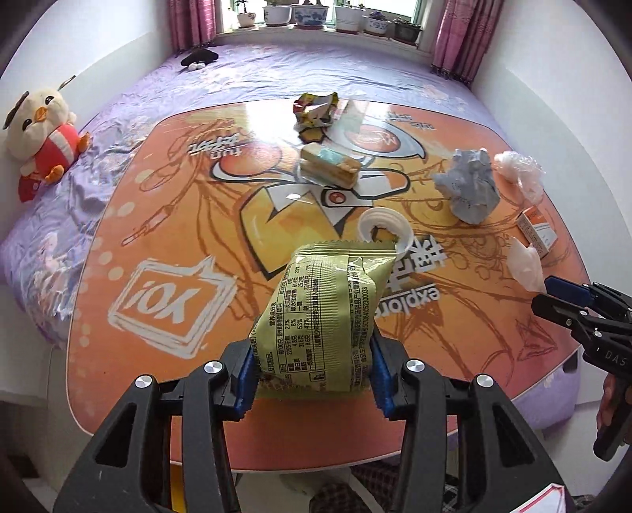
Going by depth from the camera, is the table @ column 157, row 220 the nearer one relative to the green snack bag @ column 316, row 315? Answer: no
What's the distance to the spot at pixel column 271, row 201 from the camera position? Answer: roughly 7.0 inches
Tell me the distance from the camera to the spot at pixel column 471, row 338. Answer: roughly 5.2 inches
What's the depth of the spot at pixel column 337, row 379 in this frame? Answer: roughly 3.4 inches
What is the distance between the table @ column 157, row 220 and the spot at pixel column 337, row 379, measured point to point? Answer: roughly 6.9 inches
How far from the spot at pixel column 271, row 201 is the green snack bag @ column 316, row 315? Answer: roughly 4.6 inches
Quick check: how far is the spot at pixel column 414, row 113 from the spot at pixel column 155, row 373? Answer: roughly 16.2 inches
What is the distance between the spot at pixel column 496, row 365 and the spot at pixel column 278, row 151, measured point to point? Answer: roughly 10.0 inches
